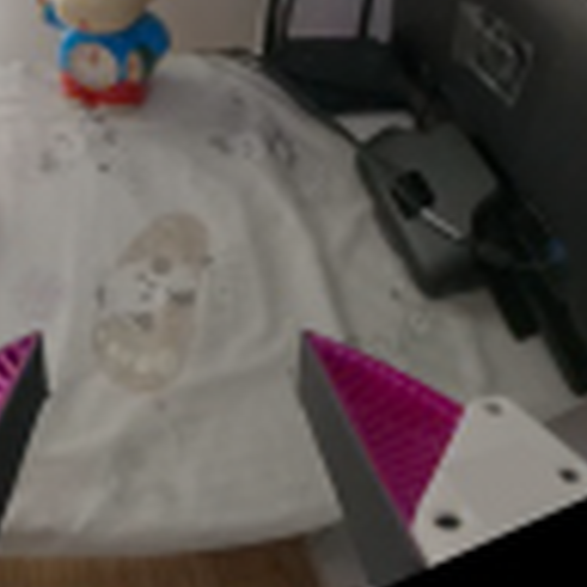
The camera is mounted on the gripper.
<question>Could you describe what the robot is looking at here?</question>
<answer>The camera looks down on a surface covered by a wrinkled, pale cloth with faint printed patterns. A colourful figurine stands at the far left, and some dark items, including a rounded grey-black device, sit along the right side. Two gripper fingers with magenta parts reach in from the bottom of the view.</answer>
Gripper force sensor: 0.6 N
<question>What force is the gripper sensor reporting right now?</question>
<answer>The gripper force sensor reads 0.6 N.</answer>
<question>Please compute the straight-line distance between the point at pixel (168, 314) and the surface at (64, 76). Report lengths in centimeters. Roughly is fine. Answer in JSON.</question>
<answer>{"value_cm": 35}</answer>
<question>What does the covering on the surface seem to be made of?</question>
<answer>Fabric, probably a thin cloth</answer>
